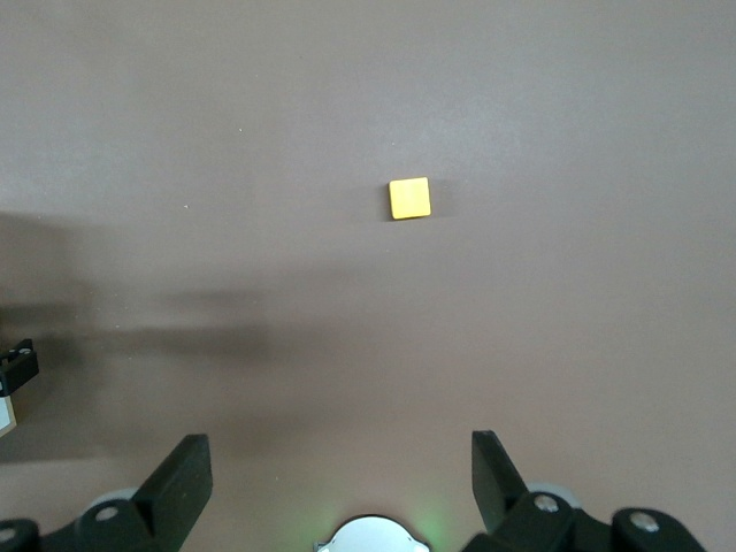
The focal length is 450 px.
### how far the surface at (x=600, y=250) from the block located at (x=409, y=198)
Answer in meters. A rough figure will do.
0.29 m

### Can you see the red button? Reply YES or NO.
NO

